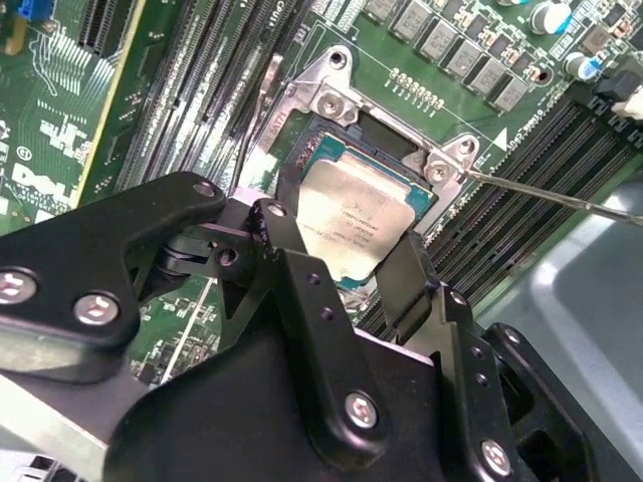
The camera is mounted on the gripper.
How far away from the viewer does the cpu at x=353, y=217 sit? ~14.4 cm.
Based on this photo, what's the distance between the cpu at x=353, y=217 and the point at x=443, y=467? ~9.0 cm.
how far away is the point at x=176, y=100 from the point at x=601, y=329 ~17.0 cm.
Please report the distance between the lens and the point at x=203, y=318. ~19.2 cm.
